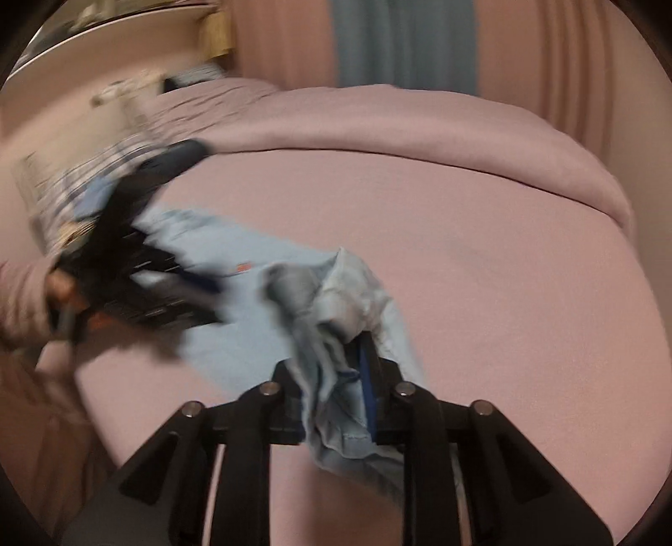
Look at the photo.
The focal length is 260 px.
- Quick one: the point at 172,140 or the point at 495,400, which is farther out from the camera?
A: the point at 495,400 B: the point at 172,140
- B
- quick check: the point at 374,248 or the point at 125,303 closer to cam?
A: the point at 125,303 B: the point at 374,248
- A
- How far does the point at 551,324 lie from the point of view of this shot?
A: 149 mm B: 78 mm
- A
- depth check: the point at 276,419 vs the point at 471,222, which is farther
A: the point at 276,419 B: the point at 471,222
- B
- Give an estimate of the distance between the point at 125,303 and the point at 172,140.
A: 569 mm B: 941 mm C: 1555 mm D: 344 mm
- B
- Let me check the distance from the point at 551,324 to the point at 471,222.
A: 16 mm B: 143 mm C: 69 mm D: 33 mm
- B
